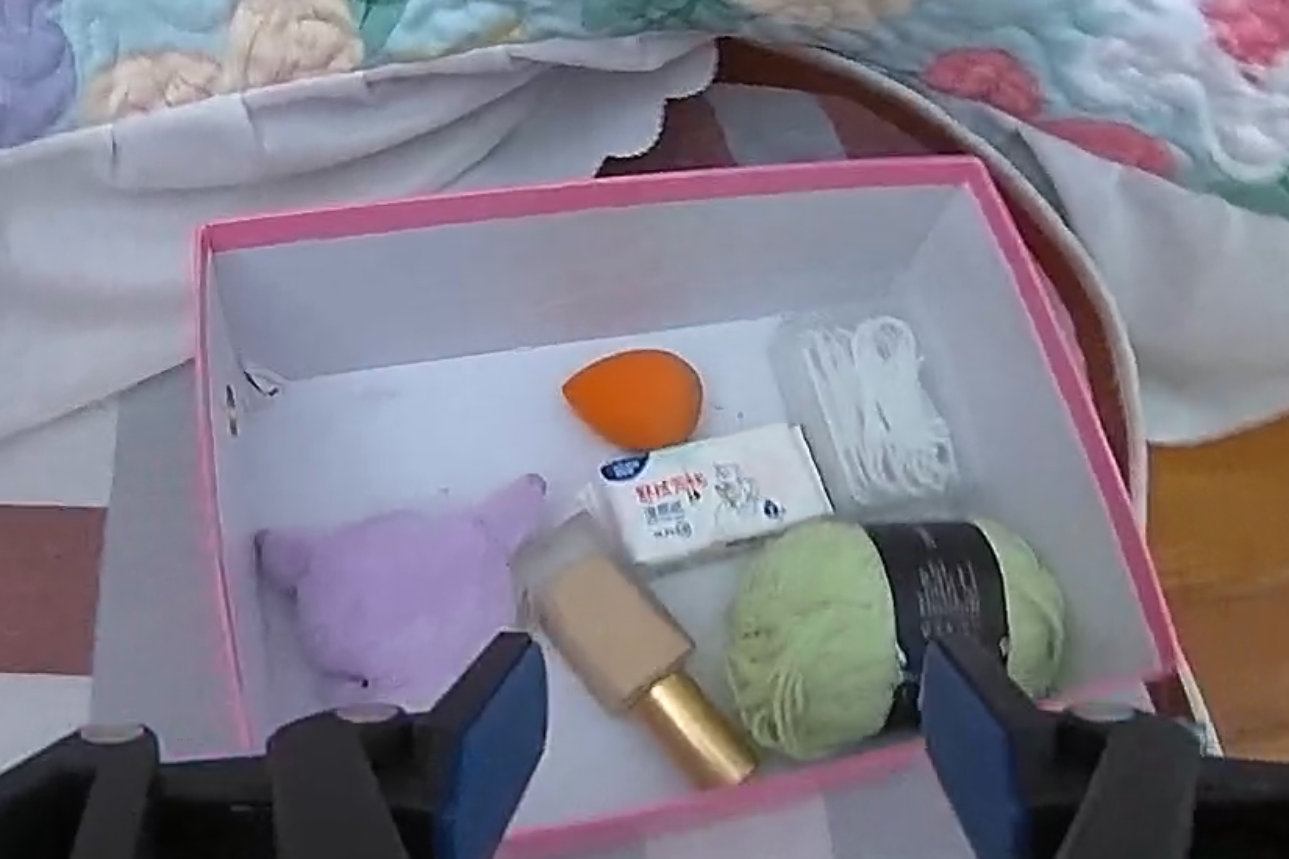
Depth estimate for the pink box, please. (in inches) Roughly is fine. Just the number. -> 18
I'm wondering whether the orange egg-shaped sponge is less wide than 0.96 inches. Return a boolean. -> false
